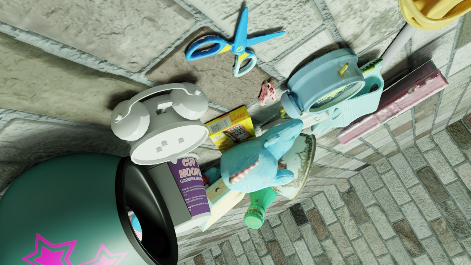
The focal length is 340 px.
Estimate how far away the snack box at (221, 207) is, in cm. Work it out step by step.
Edges: (201, 230), (244, 193)
Physical size ≈ 13.5 cm
Size in pixels = √((244 − 201)² + (230 − 193)²) = 57 px
Depth = focal length × physical size / size in pixels = 340 × 13.5 / 57 = 80.5 cm
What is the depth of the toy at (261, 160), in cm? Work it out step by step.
Edges: (220, 162), (303, 125)
Physical size ≈ 16.6 cm
Size in pixels = √((303 − 220)² + (162 − 125)²) = 91 px
Depth = focal length × physical size / size in pixels = 340 × 16.6 / 91 = 62.0 cm
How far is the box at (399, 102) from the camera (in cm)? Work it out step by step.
Edges: (337, 135), (441, 73)
Physical size ≈ 26.6 cm
Size in pixels = √((441 − 337)² + (135 − 73)²) = 121 px
Depth = focal length × physical size / size in pixels = 340 × 26.6 / 121 = 74.7 cm
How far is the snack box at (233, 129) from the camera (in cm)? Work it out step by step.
Edges: (209, 137), (251, 119)
Physical size ≈ 8.4 cm
Size in pixels = √((251 − 209)² + (137 − 119)²) = 46 px
Depth = focal length × physical size / size in pixels = 340 × 8.4 / 46 = 62.1 cm
